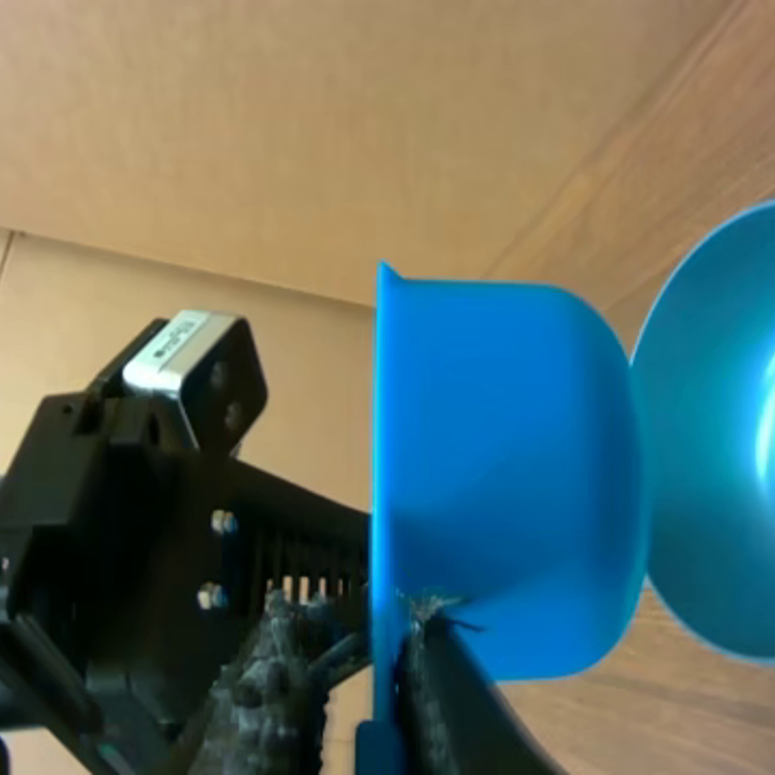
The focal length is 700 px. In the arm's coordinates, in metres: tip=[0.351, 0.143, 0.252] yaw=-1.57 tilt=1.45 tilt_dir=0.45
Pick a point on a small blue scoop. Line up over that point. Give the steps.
Small blue scoop: at (509, 481)
Where the gripper would land: right of the picture
Offset right in the picture ≈ 0.008 m, ignoring height (the point only appears left of the landing spot because of the viewpoint)
Offset up in the picture ≈ 0.024 m
Picture right, in the arm's axes = (cos(yaw), sin(yaw)) = (cos(-1.57), sin(-1.57)) = (0.001, -1.000)
Picture up, in the arm's axes = (-sin(yaw), cos(yaw)) = (1.000, 0.001)
Move = offset right × picture right + offset up × picture up = 0.008 × (0.001, -1.000) + 0.024 × (1.000, 0.001) = (0.024, -0.008) m
Target = tip + move = (0.351, 0.143) + (0.024, -0.008) = (0.375, 0.135) m
Distance to move = √(0.024² + (-0.008)²) = 0.025 m
Lined up before the move (within 0.02 m)? 0.025 ≥ 0.02, so no
